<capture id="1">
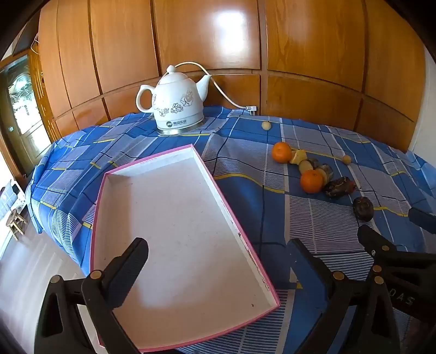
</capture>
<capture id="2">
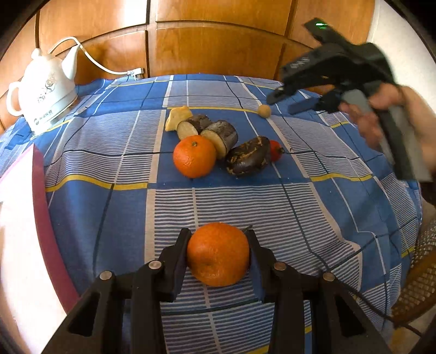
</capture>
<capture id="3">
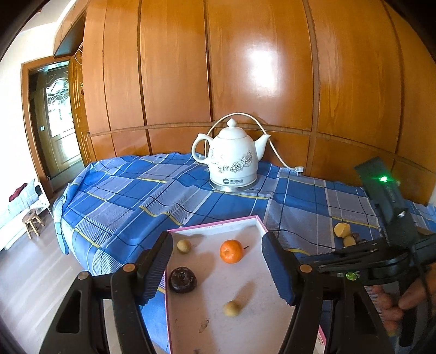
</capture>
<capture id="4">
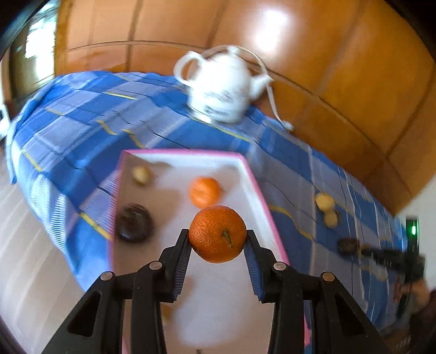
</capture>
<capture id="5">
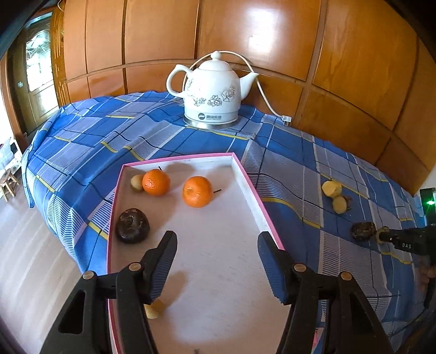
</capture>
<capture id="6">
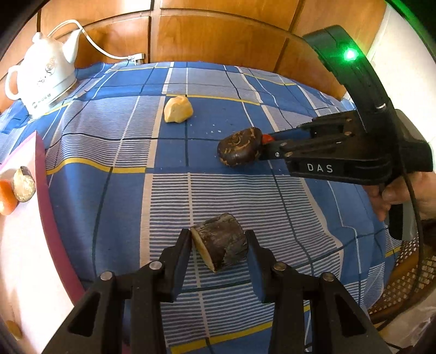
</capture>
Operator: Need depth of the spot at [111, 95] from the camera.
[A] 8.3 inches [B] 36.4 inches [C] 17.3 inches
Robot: A
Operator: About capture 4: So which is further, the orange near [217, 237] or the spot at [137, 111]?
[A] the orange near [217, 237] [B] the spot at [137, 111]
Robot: B
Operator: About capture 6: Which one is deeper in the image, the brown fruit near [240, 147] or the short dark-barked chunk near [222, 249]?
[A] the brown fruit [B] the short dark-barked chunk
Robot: A
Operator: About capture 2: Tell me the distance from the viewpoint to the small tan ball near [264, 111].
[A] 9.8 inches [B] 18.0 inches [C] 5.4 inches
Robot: A
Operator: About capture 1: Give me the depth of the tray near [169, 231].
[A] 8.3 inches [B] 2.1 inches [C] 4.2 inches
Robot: A
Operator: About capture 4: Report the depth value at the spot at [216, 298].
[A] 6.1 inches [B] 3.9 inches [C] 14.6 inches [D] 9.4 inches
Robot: A
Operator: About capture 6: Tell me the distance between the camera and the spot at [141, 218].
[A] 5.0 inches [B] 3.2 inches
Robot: A
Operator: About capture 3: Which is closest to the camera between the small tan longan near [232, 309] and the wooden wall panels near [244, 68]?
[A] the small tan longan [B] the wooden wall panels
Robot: A
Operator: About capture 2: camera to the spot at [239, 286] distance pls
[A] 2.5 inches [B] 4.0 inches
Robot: B
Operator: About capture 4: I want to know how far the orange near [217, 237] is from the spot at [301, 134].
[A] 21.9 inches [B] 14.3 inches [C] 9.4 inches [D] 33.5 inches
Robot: A
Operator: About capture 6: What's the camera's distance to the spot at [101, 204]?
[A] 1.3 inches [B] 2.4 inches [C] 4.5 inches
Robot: C
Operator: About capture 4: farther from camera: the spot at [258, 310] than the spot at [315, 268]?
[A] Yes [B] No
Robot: B
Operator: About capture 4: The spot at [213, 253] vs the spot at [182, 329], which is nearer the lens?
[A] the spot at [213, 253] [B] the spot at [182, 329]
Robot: A
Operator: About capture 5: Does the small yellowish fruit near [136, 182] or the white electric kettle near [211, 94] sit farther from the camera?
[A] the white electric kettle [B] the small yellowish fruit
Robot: A
